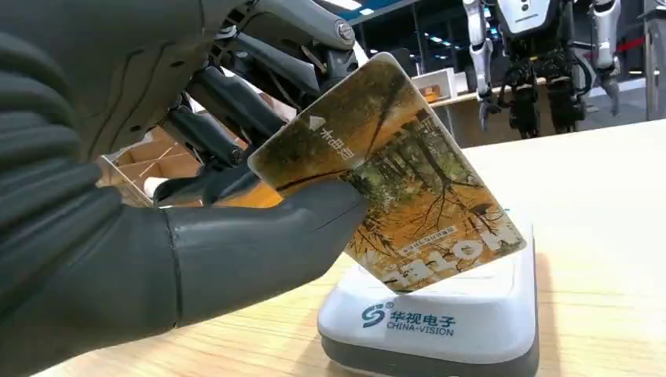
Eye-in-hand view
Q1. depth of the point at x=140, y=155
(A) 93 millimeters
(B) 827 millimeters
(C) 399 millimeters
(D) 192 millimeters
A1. (C) 399 millimeters

